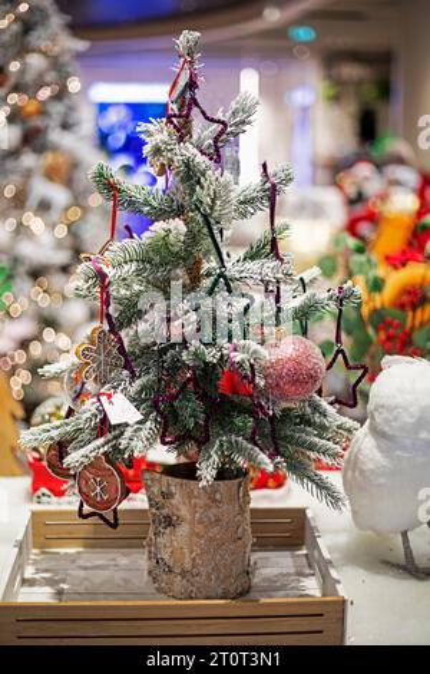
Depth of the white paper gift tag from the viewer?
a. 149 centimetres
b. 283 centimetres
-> a. 149 centimetres
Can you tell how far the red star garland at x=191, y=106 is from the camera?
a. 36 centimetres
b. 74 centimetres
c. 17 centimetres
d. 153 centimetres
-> d. 153 centimetres
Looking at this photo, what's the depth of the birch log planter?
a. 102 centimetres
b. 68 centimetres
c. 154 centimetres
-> c. 154 centimetres
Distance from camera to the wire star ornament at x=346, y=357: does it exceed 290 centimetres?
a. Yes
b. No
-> b. No
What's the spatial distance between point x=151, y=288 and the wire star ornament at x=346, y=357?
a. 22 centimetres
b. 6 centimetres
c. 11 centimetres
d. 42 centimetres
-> a. 22 centimetres
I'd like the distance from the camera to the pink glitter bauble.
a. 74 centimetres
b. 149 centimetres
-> b. 149 centimetres
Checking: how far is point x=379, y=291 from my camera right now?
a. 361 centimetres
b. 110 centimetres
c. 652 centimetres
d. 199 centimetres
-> d. 199 centimetres
